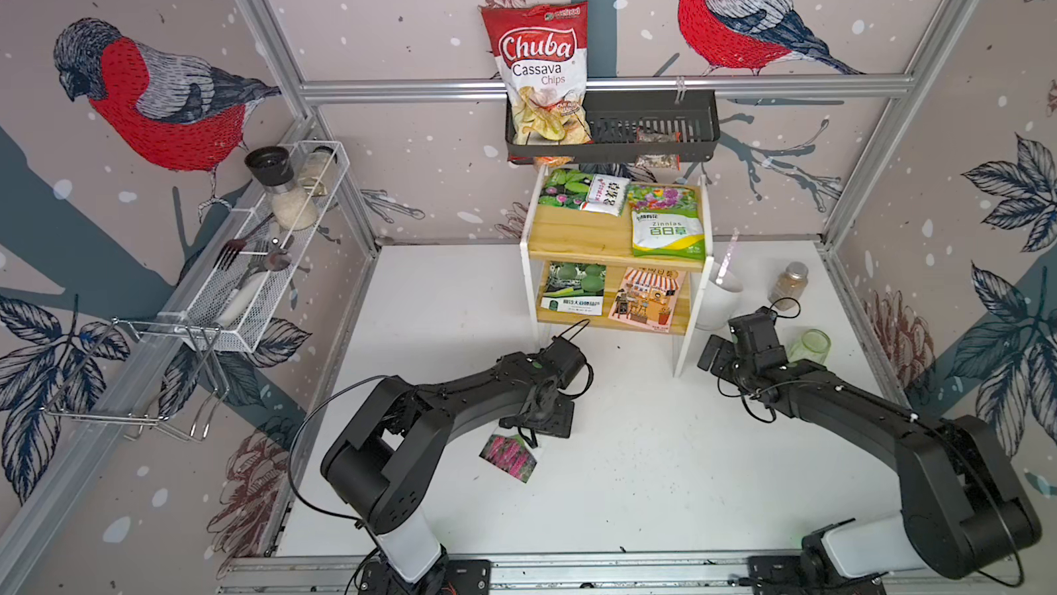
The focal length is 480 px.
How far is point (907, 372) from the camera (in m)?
1.003
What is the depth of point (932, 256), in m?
0.925
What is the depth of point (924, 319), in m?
0.954
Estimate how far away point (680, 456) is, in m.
0.882
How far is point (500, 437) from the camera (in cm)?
90.4
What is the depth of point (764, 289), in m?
1.128
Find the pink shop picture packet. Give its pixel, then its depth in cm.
(649, 297), 91.2 cm
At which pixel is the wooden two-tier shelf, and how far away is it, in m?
(609, 254), 0.755 m
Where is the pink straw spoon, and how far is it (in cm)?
(723, 269), 103.5 cm
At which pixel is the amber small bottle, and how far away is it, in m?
(789, 284), 1.035 m
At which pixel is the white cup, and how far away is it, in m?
(732, 282), 1.028 m
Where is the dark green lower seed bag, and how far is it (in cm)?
(578, 289), 93.0 cm
